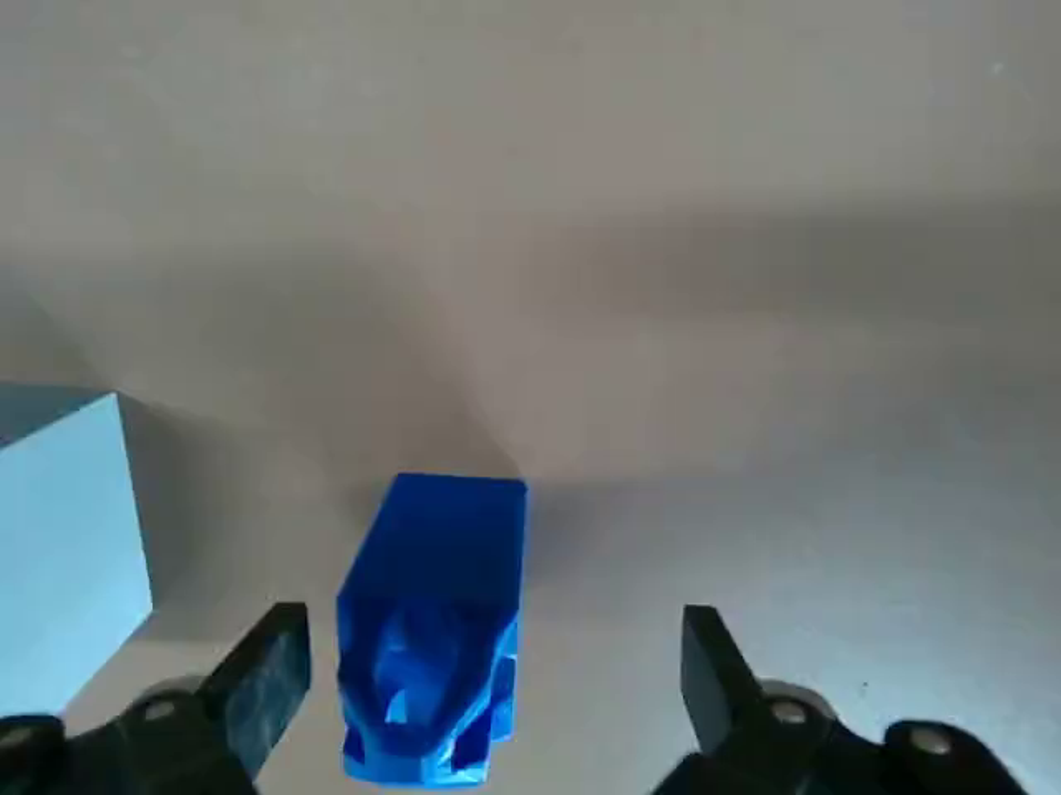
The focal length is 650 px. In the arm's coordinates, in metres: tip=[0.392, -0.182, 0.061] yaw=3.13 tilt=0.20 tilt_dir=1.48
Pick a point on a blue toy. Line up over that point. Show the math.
Blue toy: pixel (431, 628)
Where the gripper would land: (499, 615)
Offset right in the picture ≈ -0.016 m
Offset up in the picture ≈ 0.000 m
Picture right, in the arm's axes = (cos(yaw), sin(yaw)) = (cos(3.13), sin(3.13)) = (-1.000, 0.012)
Picture up, in the arm's axes = (-sin(yaw), cos(yaw)) = (-0.012, -1.000)
Move = offset right × picture right + offset up × picture up = -0.016 × (-1.000, 0.012) + 0.000 × (-0.012, -1.000) = (0.016, 0.000) m
Target = tip + move = (0.392, -0.182) + (0.016, 0.000) = (0.408, -0.182) m
Distance to move = √(0.016² + 0.000²) = 0.016 m
Already lined up (within 0.02 m)? 0.016 < 0.02, so yes
